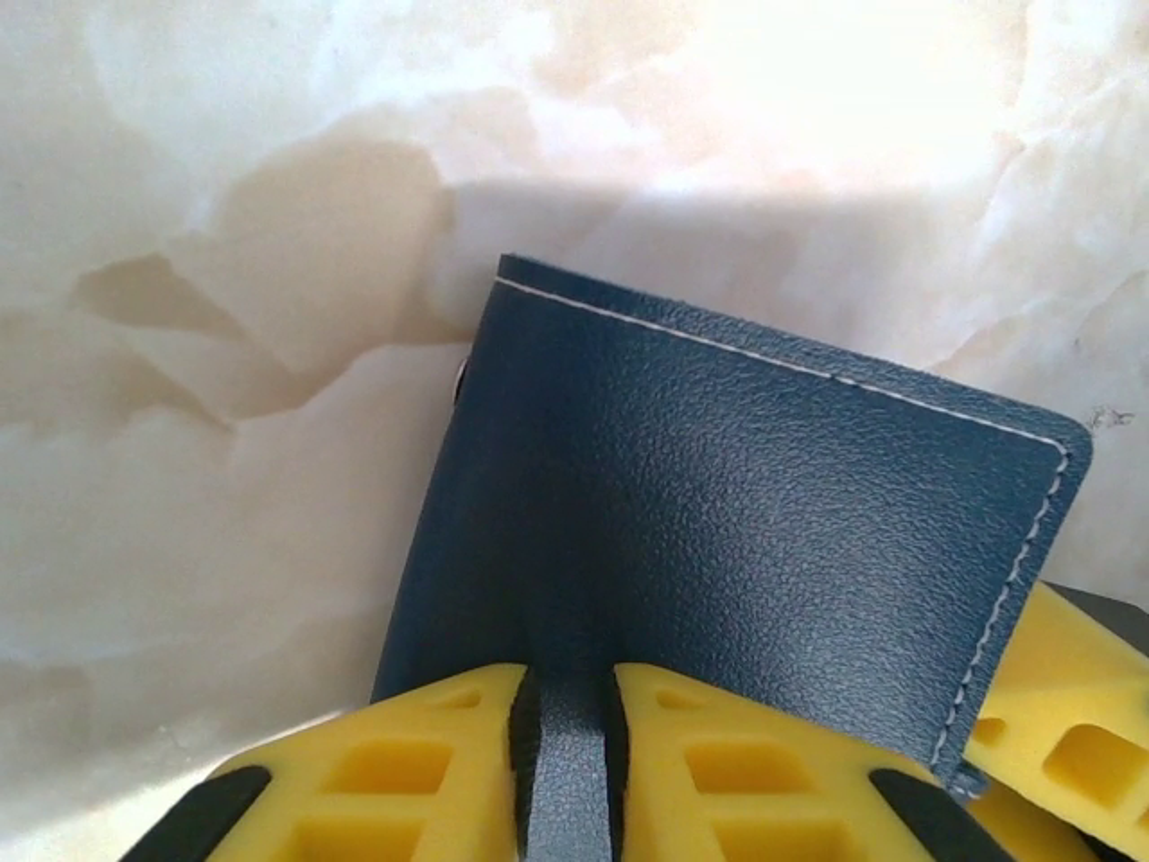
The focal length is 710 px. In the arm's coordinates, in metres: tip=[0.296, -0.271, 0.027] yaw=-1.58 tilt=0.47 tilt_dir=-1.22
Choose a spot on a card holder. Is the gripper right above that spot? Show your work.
Card holder: pixel (803, 525)
Spot straight below the gripper: (568, 694)
Offset right in the picture: about 0.026 m
Offset up in the picture: about 0.024 m
Picture right, in the arm's axes = (cos(yaw), sin(yaw)) = (cos(-1.58), sin(-1.58)) = (-0.009, -1.000)
Picture up, in the arm's axes = (-sin(yaw), cos(yaw)) = (1.000, -0.009)
Move = offset right * picture right + offset up * picture up = 0.026 * (-0.009, -1.000) + 0.024 * (1.000, -0.009) = (0.024, -0.026) m
Target = tip + move = (0.296, -0.271) + (0.024, -0.026) = (0.320, -0.297) m
Length of the move = sqrt(0.024^2 + (-0.026)^2) = 0.035 m
Lined up (within 0.02 m)? 0.035 >= 0.02, so no
